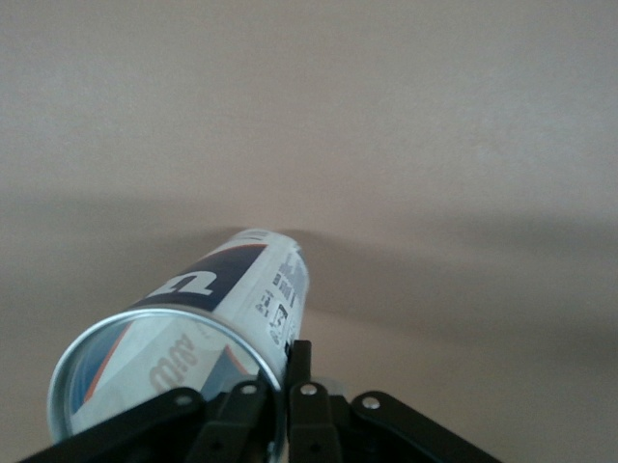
- Depth of the surface at (347, 425) from the viewer? (in cm) No need to be exact. Leave out the unit.
= 11
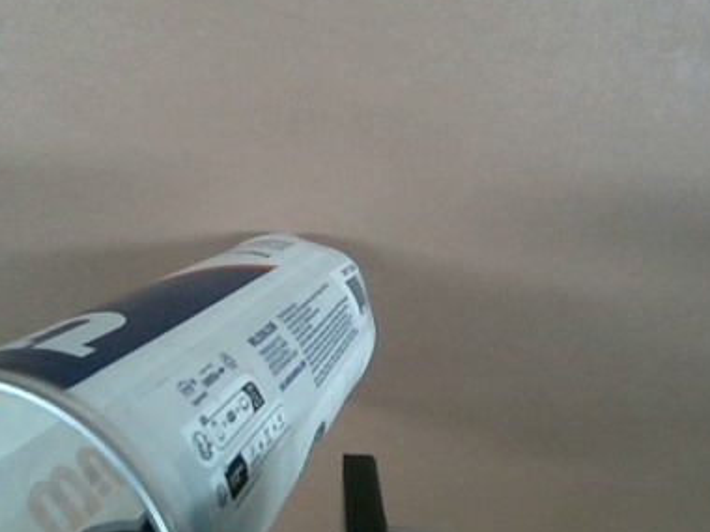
- Depth of the surface at (604, 406) from the viewer? (in cm) No need to be exact. Leave out the unit.
= 35
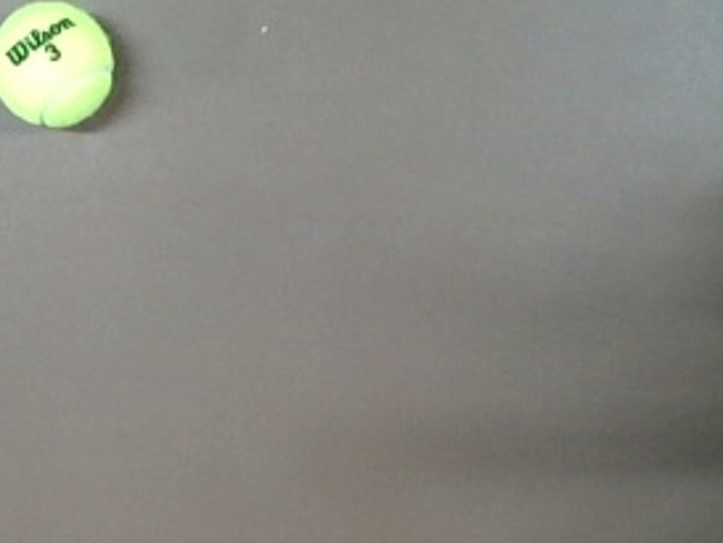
- Depth of the surface at (186, 109) from the viewer? (in cm) No need to be exact. Leave out the unit.
= 62
